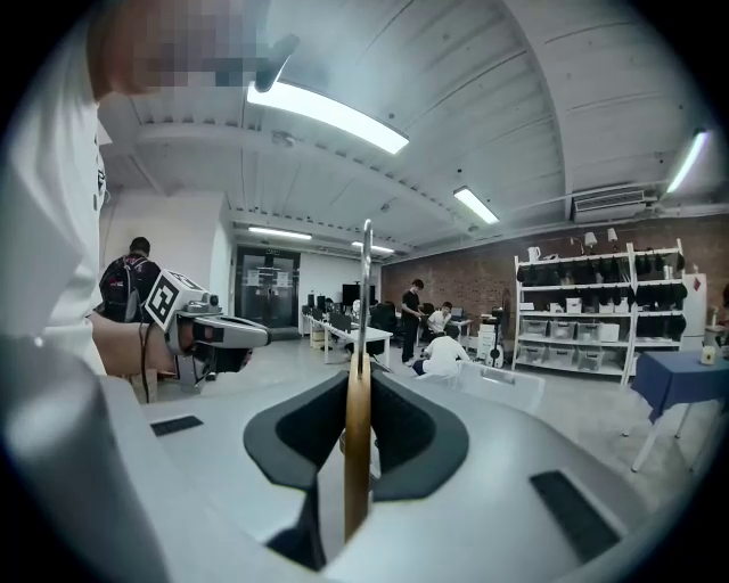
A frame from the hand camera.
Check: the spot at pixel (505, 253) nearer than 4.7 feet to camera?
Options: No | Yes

No

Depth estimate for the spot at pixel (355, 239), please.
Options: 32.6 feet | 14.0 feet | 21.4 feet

14.0 feet

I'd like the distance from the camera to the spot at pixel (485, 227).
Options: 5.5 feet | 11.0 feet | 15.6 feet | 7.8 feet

11.0 feet

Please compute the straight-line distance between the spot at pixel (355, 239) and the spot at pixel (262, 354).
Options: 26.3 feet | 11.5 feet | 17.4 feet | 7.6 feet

11.5 feet

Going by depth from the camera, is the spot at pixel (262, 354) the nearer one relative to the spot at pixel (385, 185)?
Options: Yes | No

No

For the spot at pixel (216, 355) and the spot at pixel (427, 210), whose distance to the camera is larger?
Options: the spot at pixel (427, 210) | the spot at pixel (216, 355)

the spot at pixel (427, 210)

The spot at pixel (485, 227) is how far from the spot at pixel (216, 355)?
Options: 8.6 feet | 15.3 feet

15.3 feet

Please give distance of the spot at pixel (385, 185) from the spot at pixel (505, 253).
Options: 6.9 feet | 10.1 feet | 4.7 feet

10.1 feet

